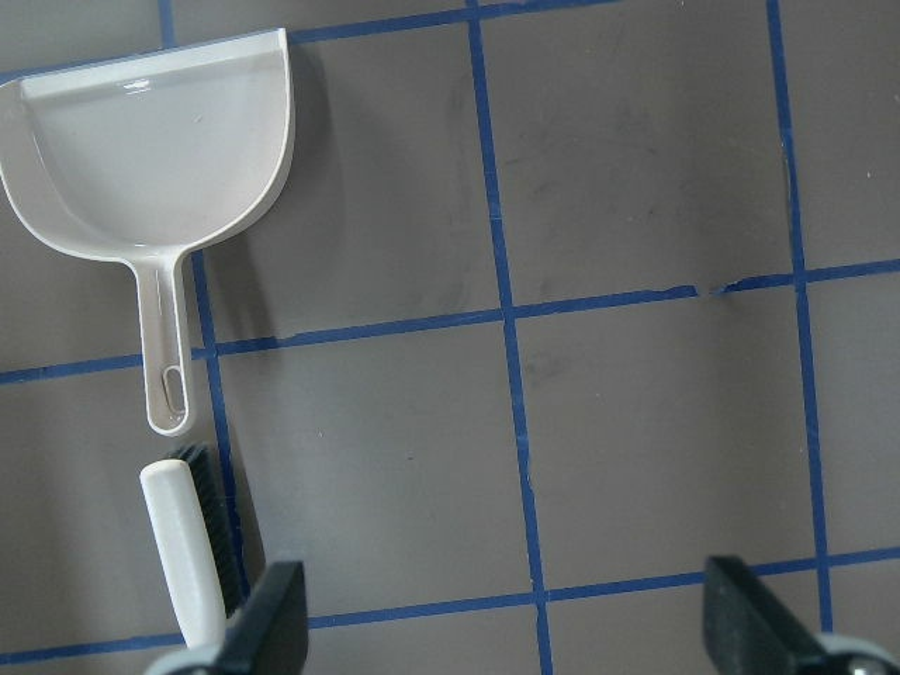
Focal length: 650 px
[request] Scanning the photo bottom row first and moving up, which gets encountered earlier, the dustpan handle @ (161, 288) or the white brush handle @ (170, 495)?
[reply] The white brush handle.
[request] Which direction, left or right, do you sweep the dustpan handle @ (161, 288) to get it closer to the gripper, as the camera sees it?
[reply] Right.
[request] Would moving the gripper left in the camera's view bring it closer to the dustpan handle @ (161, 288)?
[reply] Yes.
